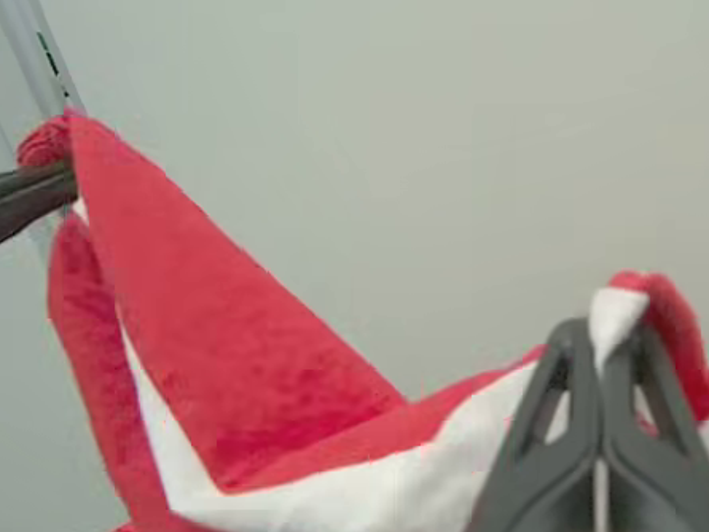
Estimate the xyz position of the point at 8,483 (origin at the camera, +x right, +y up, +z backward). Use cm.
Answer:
(-44.9, -29.5, -120.7)

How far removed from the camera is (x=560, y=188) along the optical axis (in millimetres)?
789

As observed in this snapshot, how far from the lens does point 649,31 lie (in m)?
0.667

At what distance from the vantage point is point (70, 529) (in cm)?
125.2

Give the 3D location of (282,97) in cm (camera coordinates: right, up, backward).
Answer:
(-7.9, 20.1, -100.5)

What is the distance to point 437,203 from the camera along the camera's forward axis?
90.4cm

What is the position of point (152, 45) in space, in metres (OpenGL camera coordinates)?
(-0.250, 0.286, -1.128)

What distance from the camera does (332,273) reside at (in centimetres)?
106.6

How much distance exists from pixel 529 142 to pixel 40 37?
2.585ft

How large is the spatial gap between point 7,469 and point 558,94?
91.0 cm

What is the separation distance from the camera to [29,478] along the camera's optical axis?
122.6 centimetres

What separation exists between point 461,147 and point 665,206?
0.237 meters

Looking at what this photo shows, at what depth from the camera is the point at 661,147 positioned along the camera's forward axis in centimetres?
69.5

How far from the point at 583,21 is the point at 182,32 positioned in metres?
0.561

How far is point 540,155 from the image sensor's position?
2.588ft

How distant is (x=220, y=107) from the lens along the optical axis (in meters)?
1.086

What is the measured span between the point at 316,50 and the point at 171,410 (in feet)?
2.568
